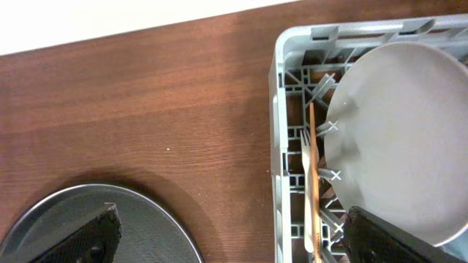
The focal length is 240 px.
<question>Give me the side offset to the white plate @ (409,146), measured from the fingertips. Use cm. Answer in JSON. Use signs: + is right.</question>
<answer>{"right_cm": 16.5}</answer>
<question>Measure the sideways offset of the rack @ (281,109) from the jaws. Use cm. Answer in JSON. Count right as positive.</question>
<answer>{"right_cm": 5.4}</answer>
<question>How should I move, left or right, to get my gripper in line with the white fork @ (306,191)? Answer in JSON.</question>
<answer>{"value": "right"}</answer>
<question>What's the distance from my viewpoint to the white fork @ (306,191)? Use cm. Answer in JSON.</question>
<answer>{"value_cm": 31.9}</answer>
<question>Tell me the along-axis distance from the gripper's tips to the white plate @ (409,146). Use cm. Answer in JSON.</question>
<answer>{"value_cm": 12.3}</answer>
